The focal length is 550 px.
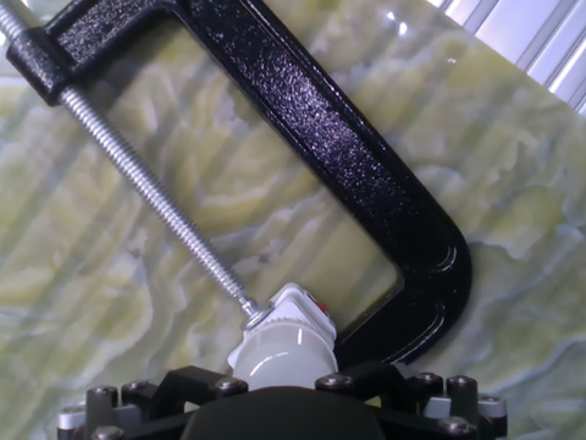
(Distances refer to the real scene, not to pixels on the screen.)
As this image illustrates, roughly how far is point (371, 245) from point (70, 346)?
0.202 metres

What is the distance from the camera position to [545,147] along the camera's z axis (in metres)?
0.341

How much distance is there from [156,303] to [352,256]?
0.419ft

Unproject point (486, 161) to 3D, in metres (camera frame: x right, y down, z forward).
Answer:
(0.120, -0.036, 0.342)

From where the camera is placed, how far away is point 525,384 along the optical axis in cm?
35.1

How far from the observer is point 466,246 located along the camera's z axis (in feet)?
1.101

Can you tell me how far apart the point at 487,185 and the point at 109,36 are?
0.245 meters

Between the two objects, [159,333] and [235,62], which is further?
[159,333]

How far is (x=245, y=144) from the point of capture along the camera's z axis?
34.3cm

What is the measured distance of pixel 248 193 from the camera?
346mm

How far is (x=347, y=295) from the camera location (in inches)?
13.76

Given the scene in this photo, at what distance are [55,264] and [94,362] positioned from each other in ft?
0.220

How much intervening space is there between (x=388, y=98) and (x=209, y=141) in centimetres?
11.4

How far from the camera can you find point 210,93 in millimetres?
341

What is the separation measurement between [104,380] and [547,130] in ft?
1.047

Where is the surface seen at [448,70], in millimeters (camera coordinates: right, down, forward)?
(95, -92, 339)

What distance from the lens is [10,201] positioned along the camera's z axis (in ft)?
1.140

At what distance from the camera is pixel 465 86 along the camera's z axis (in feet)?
1.113

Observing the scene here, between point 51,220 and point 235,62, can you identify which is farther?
point 51,220

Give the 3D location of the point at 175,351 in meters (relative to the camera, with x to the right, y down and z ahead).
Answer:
(-0.075, 0.084, 0.353)
